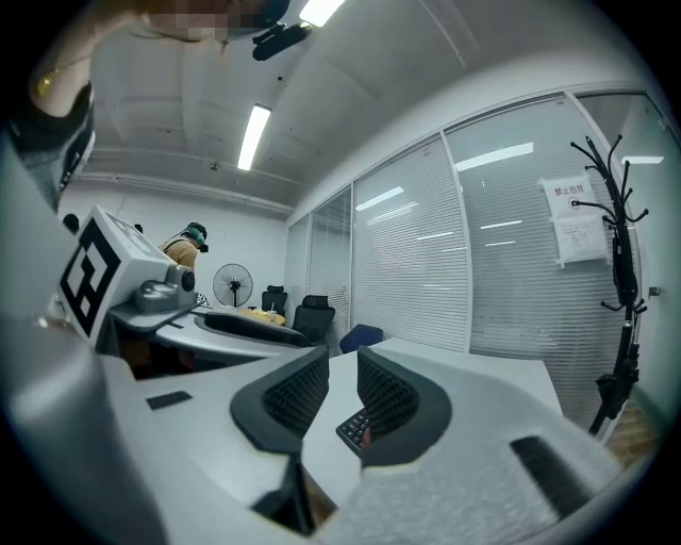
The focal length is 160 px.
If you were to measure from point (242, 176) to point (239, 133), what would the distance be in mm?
1031

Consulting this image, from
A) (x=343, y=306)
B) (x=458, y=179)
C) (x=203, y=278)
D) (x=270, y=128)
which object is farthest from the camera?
(x=203, y=278)

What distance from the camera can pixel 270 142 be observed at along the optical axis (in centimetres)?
244.9

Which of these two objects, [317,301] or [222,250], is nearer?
[317,301]

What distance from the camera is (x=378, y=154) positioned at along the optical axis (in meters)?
1.503

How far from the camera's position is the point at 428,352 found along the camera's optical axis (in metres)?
0.824

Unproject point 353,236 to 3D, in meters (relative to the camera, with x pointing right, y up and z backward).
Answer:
(0.133, 0.316, -1.718)

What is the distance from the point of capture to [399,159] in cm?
129.8

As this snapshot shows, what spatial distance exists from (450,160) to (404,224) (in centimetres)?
61.0

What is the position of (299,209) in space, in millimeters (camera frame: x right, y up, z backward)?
(-876, 1179, -3155)

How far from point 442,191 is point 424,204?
0.169 metres

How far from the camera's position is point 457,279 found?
870 millimetres

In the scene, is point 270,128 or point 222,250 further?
point 222,250

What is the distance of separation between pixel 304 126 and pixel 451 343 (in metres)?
3.448

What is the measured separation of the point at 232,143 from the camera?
7.719 feet

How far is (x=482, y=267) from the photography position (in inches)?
29.92

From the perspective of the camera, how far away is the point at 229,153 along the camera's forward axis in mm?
2599
